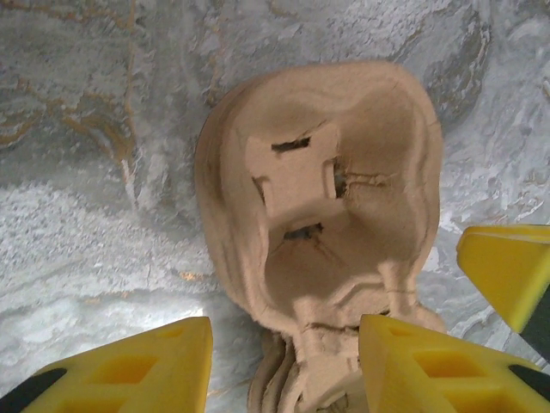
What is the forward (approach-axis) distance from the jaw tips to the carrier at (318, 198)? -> Estimated 96 mm.
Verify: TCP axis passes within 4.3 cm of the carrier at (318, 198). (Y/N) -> Y
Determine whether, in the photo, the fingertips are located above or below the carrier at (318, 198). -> The fingertips appear below the carrier at (318, 198) in the photo.
